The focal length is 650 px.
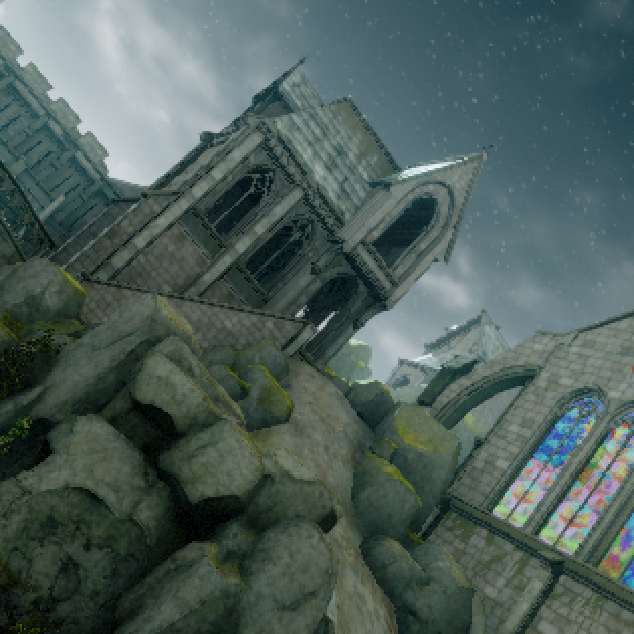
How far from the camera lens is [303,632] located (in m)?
14.5

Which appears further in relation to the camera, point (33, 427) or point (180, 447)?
point (33, 427)

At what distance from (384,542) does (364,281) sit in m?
14.2

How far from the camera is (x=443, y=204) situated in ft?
113

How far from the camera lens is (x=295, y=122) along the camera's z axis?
102 feet

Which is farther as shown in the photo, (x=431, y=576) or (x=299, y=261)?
(x=299, y=261)

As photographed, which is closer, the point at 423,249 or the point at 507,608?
the point at 507,608

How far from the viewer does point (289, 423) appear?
958 inches

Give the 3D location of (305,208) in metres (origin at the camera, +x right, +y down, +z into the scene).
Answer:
(-0.67, -5.47, 31.62)

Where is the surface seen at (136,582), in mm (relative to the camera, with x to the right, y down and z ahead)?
(-4058, 5695, 14790)

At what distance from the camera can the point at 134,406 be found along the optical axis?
16.8 metres

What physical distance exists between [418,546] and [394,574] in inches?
135

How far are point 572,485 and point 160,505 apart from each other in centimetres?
1675

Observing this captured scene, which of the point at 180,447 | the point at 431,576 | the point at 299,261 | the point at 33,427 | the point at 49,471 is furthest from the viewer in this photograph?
the point at 299,261

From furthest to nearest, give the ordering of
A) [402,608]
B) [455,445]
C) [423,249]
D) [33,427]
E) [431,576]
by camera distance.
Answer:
[423,249] → [455,445] → [431,576] → [402,608] → [33,427]

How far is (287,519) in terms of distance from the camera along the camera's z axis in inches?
612

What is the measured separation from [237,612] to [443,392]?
20924 mm

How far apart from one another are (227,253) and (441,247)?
11.7m

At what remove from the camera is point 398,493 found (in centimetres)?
2486

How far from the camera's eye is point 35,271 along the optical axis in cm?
2070

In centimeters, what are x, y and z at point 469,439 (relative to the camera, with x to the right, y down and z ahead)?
(1112, 874, 5263)

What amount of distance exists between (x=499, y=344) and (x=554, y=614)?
53016 millimetres

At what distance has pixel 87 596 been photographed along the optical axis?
14204 millimetres
